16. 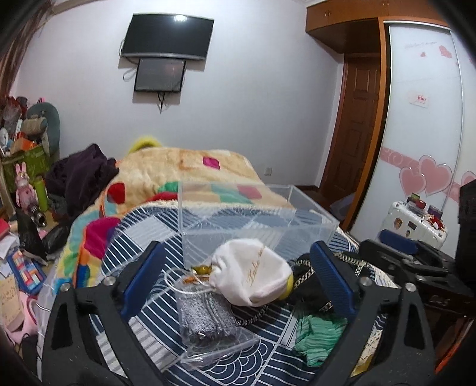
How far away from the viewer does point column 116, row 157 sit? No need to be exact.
1298 millimetres
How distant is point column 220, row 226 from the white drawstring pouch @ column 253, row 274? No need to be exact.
175 millimetres
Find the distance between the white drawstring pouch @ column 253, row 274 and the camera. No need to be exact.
174 millimetres
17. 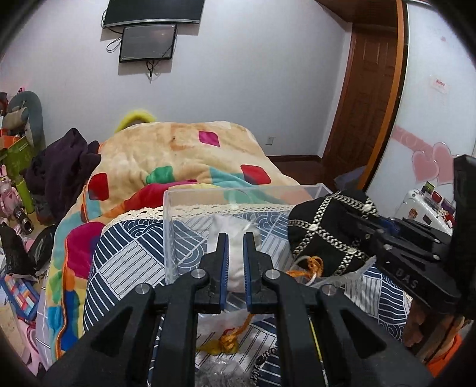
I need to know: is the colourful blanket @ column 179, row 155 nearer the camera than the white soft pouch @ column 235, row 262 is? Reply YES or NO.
NO
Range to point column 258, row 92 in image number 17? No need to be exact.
1448 millimetres
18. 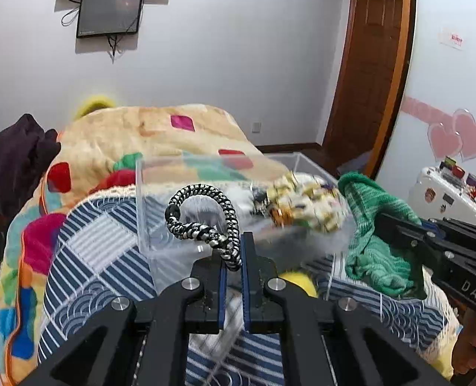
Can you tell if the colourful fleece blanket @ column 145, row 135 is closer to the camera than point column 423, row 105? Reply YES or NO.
YES
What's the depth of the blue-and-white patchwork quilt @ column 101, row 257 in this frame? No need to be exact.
210 millimetres
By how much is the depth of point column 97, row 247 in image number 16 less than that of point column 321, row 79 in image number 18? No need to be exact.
1580 millimetres
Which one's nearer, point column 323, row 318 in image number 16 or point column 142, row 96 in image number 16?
point column 323, row 318 in image number 16
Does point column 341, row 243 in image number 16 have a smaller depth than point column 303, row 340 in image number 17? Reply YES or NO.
NO
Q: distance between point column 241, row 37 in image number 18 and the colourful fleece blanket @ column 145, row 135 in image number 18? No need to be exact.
1233 millimetres
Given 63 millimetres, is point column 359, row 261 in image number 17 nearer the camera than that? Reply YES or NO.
NO
